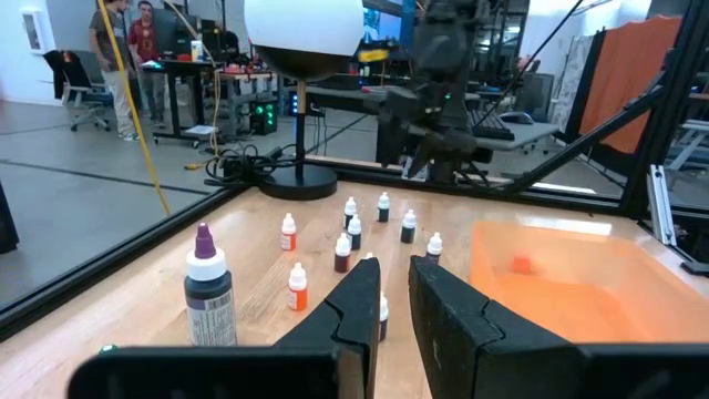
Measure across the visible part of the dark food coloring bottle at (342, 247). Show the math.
Physical size ~ 4.7 cm
Edge pixels: (342, 234), (342, 272)
Size in the image = 272 - 234 = 38 px
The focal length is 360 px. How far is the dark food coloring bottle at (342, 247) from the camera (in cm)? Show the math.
Distance = focal length * physical size / size in the image = 360 * 4.7 / 38 = 44.5 cm
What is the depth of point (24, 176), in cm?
311.6
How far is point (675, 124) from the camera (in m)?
0.62
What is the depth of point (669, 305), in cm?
33.9
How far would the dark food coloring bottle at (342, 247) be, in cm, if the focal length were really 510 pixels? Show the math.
Distance = focal length * physical size / size in the image = 510 * 4.7 / 38 = 63.1 cm
